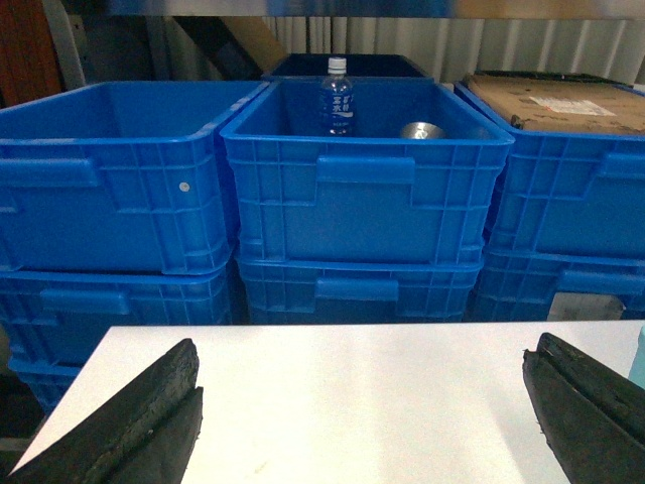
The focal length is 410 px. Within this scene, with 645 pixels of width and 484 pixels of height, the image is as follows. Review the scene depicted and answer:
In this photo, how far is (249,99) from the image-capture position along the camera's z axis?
22.42 inches

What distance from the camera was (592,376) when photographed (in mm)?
81

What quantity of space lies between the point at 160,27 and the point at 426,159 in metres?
0.882

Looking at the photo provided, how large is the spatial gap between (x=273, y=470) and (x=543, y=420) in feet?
0.947

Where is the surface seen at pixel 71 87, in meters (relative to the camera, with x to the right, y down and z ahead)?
(-0.483, -0.306, 0.753)

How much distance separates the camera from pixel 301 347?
0.450 m

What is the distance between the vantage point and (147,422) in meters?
0.076

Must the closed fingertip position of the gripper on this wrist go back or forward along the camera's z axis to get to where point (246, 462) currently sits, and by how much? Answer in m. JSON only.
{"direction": "forward", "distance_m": 0.236}

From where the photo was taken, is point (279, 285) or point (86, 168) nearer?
point (86, 168)

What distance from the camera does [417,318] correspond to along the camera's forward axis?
540mm

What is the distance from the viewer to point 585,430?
3.28 inches

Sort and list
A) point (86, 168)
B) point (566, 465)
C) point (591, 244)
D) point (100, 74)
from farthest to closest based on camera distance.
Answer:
1. point (100, 74)
2. point (591, 244)
3. point (86, 168)
4. point (566, 465)

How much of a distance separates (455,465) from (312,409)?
13.1cm

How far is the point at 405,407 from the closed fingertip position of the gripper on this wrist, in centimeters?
31.7

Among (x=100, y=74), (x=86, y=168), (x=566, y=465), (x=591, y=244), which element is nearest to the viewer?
(x=566, y=465)

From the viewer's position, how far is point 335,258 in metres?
0.500

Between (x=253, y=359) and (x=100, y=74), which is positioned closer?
(x=253, y=359)

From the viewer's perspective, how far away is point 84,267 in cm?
47.4

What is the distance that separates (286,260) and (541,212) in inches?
12.55

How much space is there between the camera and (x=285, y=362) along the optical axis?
0.432 metres

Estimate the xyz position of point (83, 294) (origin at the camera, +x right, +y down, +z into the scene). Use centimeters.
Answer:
(-29.0, 5.1, 47.4)

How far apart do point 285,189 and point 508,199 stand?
0.271 m

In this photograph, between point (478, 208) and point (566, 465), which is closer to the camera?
point (566, 465)

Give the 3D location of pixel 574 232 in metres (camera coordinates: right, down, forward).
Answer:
(0.306, -0.024, 0.510)

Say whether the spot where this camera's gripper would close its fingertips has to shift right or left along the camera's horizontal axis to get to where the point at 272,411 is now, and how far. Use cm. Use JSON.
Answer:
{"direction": "left", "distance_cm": 6.4}

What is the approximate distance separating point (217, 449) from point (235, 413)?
37mm

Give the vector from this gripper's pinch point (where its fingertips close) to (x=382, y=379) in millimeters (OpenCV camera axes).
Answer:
(43, 108, 314)
